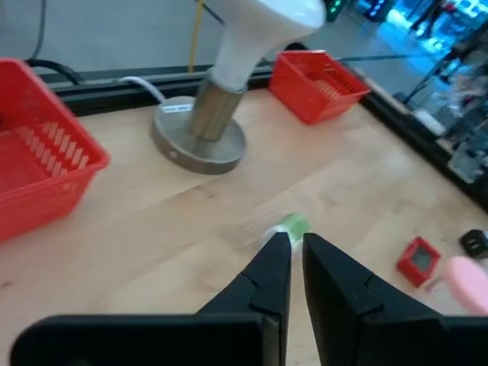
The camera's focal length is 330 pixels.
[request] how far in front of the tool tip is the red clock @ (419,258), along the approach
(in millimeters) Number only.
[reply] 223
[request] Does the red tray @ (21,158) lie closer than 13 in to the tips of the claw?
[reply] Yes.
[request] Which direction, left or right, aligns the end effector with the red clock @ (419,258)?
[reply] right
